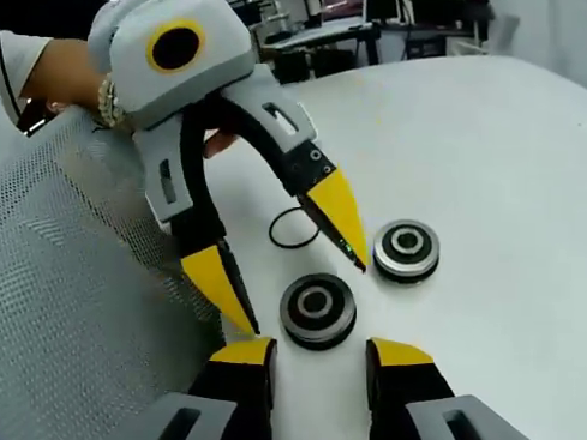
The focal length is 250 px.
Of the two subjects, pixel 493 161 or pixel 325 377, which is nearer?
pixel 325 377

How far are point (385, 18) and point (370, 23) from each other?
7.002 ft

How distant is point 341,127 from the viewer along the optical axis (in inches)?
12.30

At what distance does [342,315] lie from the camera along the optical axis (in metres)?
0.125

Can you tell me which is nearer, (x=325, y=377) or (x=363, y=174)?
(x=325, y=377)

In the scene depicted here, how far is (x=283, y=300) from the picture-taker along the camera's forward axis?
141 mm

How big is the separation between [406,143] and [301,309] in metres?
0.218

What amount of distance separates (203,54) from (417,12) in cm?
329.4

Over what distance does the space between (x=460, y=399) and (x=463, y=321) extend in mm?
88

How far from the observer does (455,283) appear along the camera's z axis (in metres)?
0.132

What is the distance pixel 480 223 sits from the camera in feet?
0.508

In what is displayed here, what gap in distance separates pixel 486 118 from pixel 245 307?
0.372 m

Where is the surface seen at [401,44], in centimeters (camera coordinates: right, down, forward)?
(80.6, -138.2, 151.1)

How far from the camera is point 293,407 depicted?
0.110 meters

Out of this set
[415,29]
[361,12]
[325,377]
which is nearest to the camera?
[325,377]

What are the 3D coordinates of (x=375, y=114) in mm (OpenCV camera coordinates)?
(111, -148, 321)

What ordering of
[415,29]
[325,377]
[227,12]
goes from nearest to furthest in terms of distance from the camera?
[227,12]
[325,377]
[415,29]

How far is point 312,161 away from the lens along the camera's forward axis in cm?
12.3

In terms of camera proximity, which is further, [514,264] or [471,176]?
[471,176]

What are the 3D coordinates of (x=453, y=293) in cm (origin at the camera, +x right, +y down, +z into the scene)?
(9.6, 4.6, 12.9)

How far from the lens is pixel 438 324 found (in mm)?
119

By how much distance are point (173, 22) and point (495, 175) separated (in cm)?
27.2

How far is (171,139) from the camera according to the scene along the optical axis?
4.87 inches
